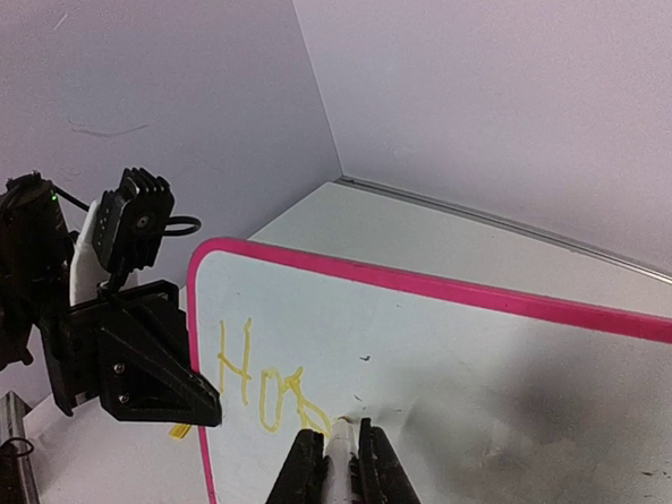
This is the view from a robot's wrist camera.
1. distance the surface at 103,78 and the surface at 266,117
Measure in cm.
28.6
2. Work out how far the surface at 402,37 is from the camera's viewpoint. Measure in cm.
49.8
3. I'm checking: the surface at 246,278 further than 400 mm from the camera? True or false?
False
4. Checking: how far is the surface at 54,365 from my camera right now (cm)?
17.2
